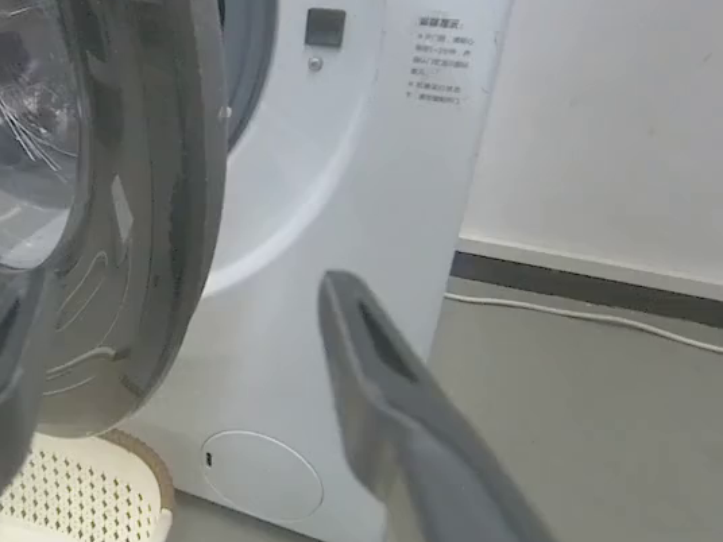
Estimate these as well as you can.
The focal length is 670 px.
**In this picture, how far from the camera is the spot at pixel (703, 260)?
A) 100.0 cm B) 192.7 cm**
A)

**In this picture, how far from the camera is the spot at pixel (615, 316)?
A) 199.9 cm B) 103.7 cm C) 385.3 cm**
B)

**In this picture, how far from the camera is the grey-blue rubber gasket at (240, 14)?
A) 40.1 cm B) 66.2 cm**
A)

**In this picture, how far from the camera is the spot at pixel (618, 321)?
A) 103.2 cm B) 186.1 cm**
A)

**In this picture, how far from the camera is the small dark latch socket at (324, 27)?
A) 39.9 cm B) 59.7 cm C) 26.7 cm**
A)

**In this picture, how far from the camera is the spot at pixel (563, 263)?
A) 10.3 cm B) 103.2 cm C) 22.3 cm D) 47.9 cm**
B)

